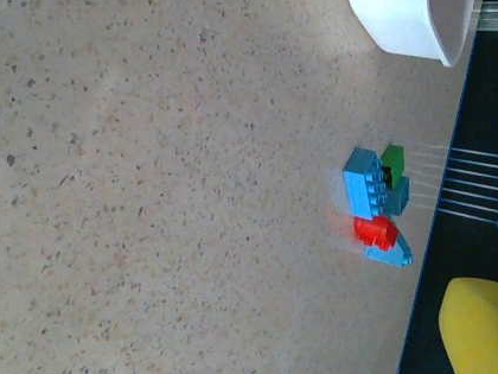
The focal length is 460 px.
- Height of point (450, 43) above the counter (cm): 5.8
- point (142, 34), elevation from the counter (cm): 0.0
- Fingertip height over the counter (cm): 10.4
